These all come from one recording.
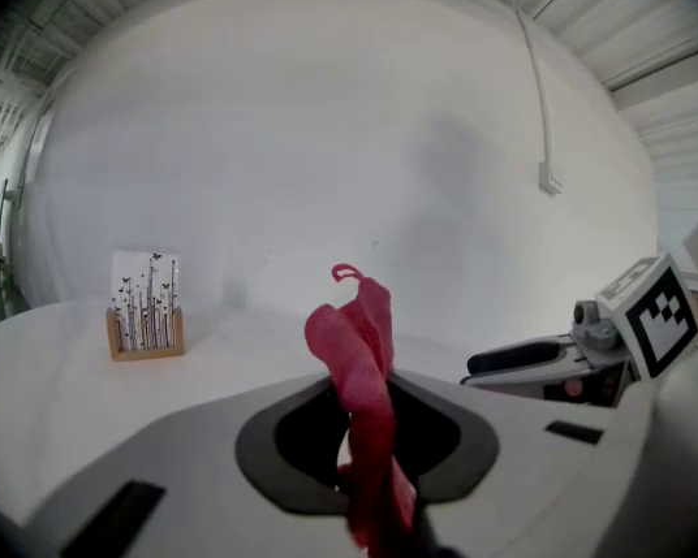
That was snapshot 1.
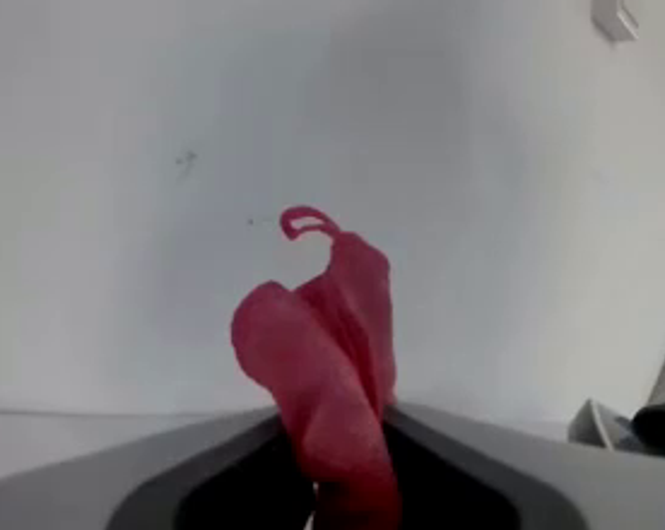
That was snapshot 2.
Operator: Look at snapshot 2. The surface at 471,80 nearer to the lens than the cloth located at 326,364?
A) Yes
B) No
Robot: B
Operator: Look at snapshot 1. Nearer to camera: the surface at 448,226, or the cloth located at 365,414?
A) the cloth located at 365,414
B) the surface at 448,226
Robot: A
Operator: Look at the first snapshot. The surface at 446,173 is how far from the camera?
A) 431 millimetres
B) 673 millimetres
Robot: A
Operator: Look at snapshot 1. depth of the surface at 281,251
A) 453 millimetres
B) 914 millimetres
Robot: A
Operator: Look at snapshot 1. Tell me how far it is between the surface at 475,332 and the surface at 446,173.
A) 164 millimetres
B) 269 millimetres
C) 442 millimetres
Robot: C
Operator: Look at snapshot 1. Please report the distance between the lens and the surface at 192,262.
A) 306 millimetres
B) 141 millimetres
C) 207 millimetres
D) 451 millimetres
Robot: D
